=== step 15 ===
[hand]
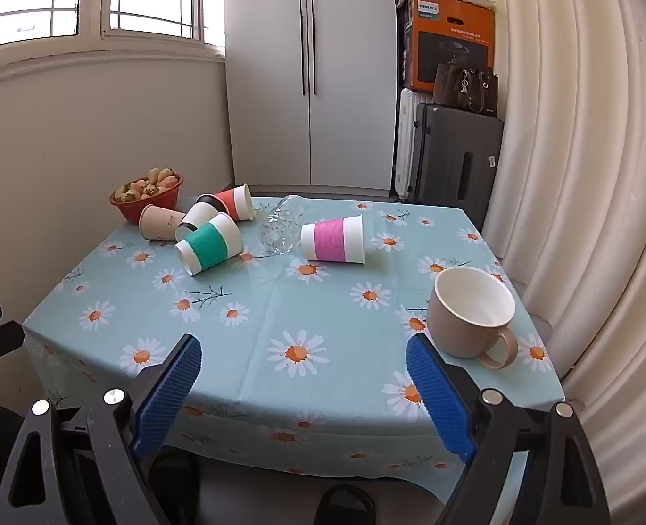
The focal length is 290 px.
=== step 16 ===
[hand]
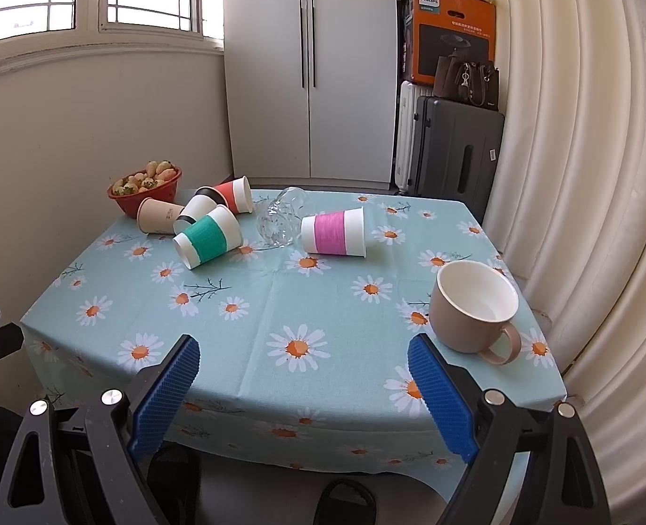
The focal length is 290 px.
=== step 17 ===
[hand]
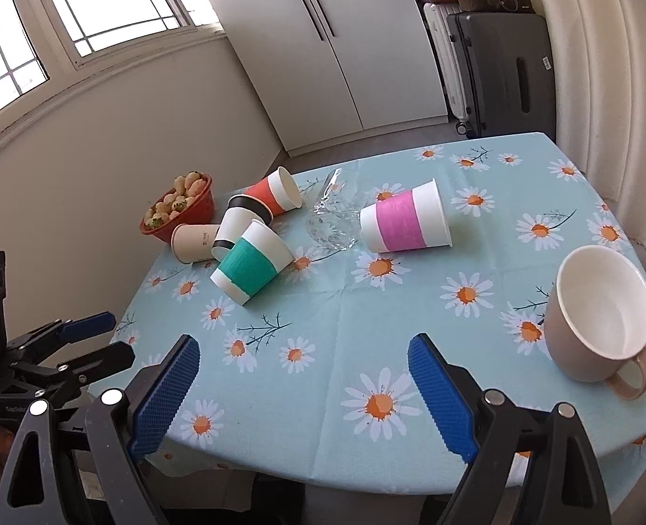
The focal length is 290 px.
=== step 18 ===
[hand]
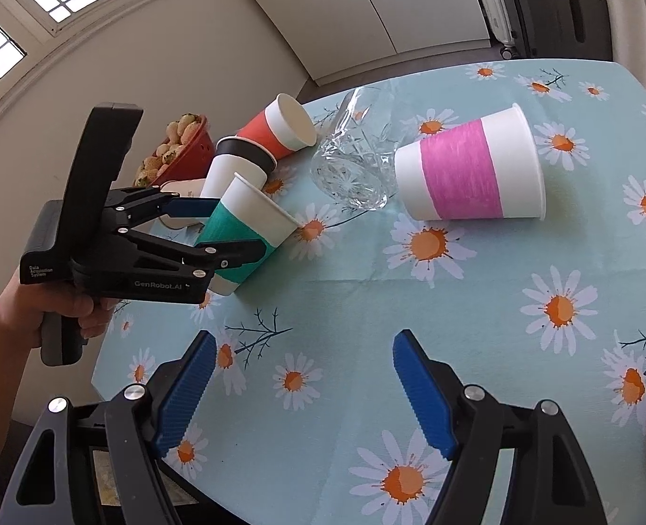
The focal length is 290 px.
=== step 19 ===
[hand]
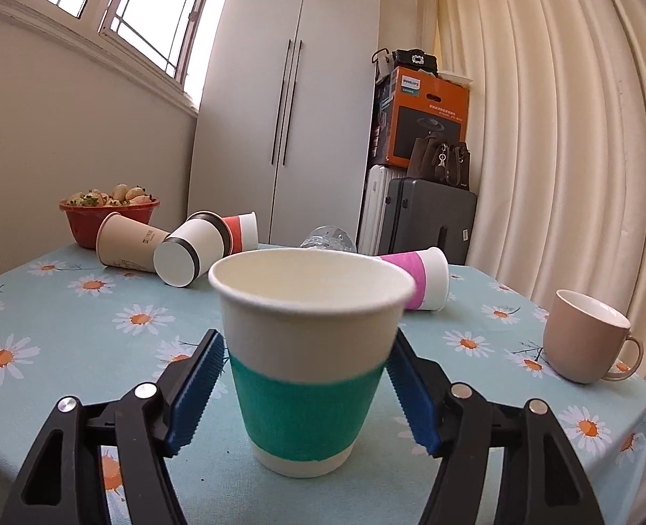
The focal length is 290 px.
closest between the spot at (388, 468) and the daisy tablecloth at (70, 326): The spot at (388, 468).
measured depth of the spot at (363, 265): 129 millimetres.
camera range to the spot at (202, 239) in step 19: 304 millimetres.
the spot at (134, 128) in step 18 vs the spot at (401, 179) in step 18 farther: The spot at (401, 179) in step 18.
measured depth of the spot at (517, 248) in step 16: 1015 millimetres.
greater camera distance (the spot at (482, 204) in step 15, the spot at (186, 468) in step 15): The spot at (482, 204) in step 15.
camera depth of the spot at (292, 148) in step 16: 1677 millimetres.
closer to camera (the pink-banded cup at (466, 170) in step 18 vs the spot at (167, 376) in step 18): The spot at (167, 376) in step 18.
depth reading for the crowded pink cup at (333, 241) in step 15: 414 millimetres.
